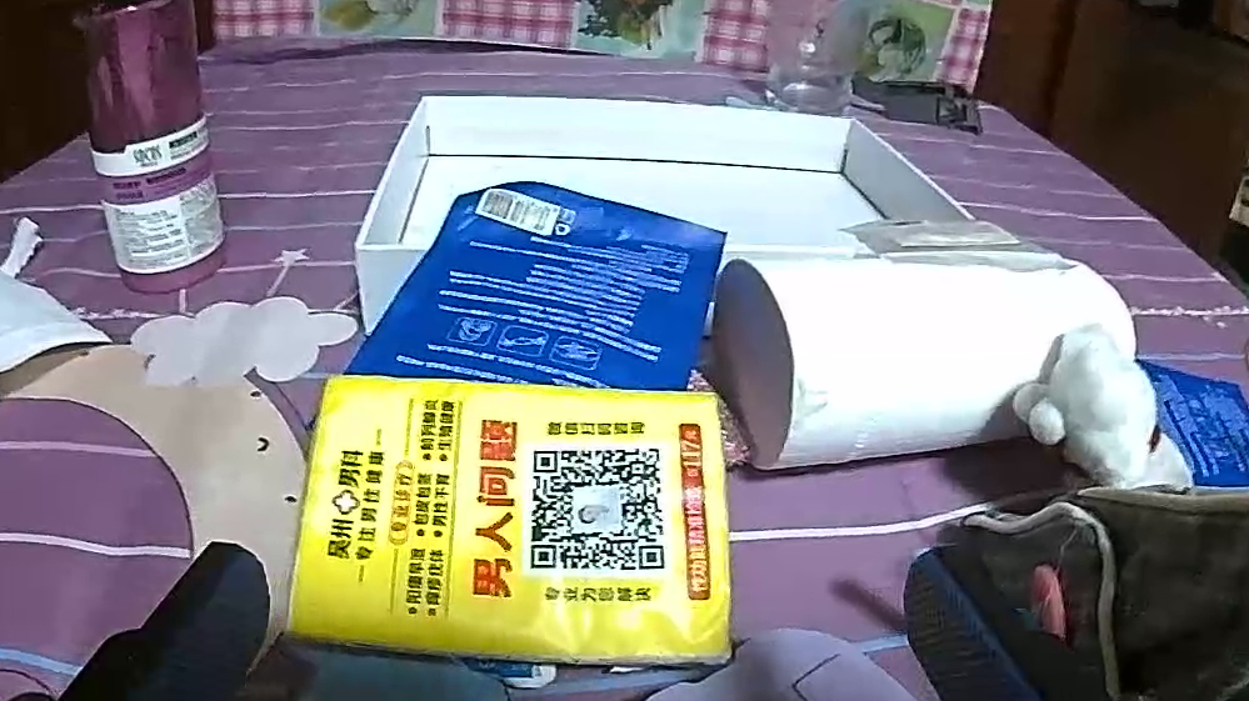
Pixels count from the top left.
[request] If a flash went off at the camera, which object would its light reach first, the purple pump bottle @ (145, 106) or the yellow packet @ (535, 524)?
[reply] the yellow packet
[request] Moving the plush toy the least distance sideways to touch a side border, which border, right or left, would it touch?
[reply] right
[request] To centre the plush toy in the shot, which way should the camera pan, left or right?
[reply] right
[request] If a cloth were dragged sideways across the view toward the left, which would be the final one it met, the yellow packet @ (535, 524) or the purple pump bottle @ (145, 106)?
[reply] the purple pump bottle
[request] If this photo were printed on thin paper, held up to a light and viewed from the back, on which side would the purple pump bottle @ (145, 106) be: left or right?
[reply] right
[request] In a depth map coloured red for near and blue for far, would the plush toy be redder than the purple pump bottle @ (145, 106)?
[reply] yes
